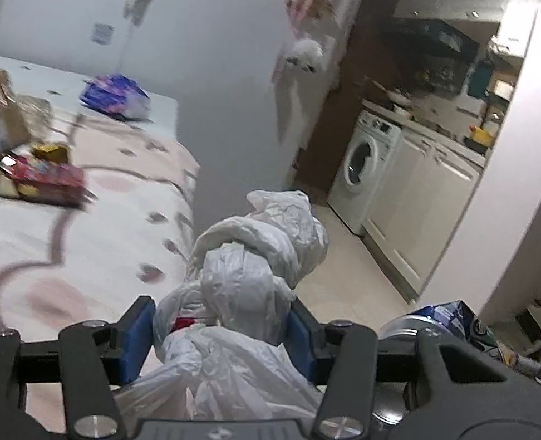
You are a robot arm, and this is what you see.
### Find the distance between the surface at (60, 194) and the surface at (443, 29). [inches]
~116.0 inches

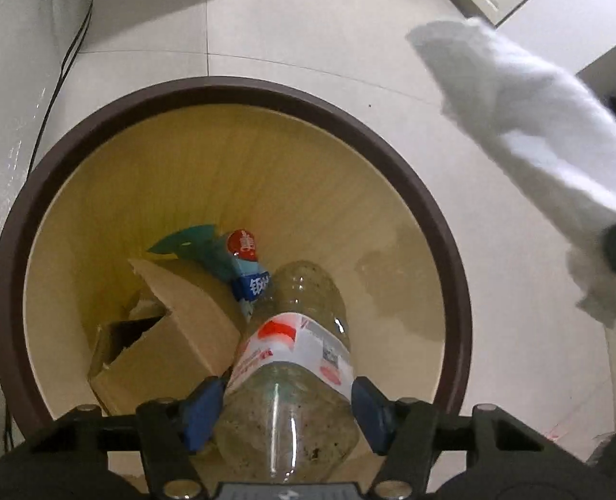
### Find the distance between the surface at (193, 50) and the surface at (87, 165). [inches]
~19.9 inches

